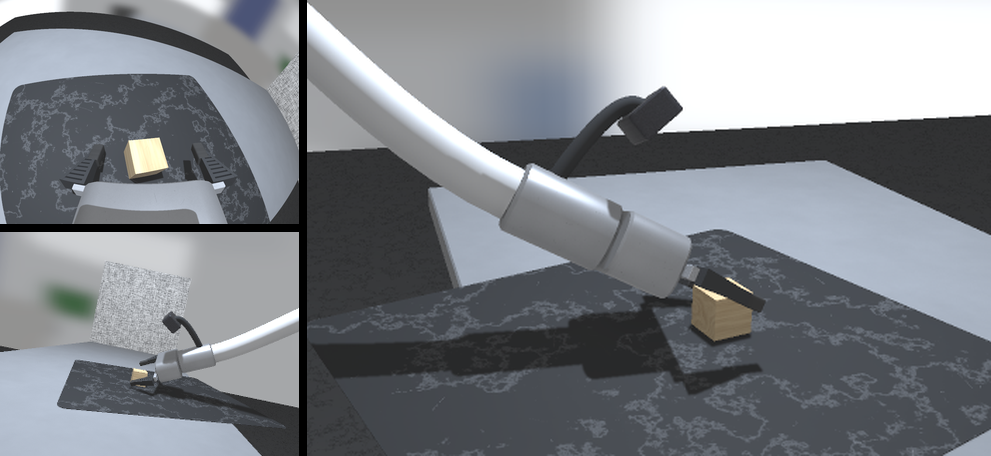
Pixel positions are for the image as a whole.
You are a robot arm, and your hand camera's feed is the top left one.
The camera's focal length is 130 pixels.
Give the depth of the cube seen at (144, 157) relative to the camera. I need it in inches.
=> Depth: 4.8in.
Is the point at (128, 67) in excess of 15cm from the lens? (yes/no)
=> yes
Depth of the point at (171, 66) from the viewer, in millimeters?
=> Around 318mm.
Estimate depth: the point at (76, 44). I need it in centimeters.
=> 26.3cm or so.
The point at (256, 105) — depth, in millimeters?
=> 388mm, roughly.
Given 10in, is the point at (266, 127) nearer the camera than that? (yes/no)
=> no
